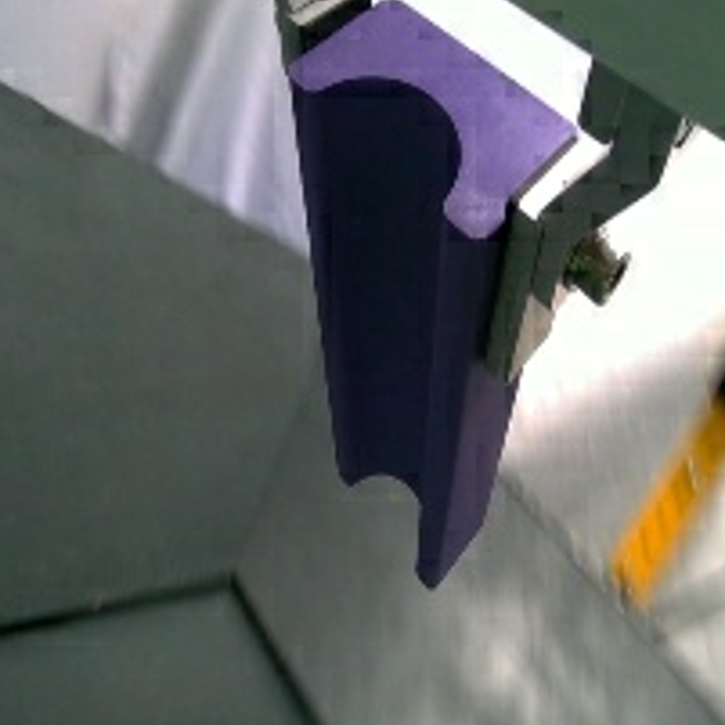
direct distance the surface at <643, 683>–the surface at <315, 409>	11.1 inches
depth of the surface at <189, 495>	14.8 inches
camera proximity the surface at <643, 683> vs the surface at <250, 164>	the surface at <643, 683>
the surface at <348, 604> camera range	15.4 inches
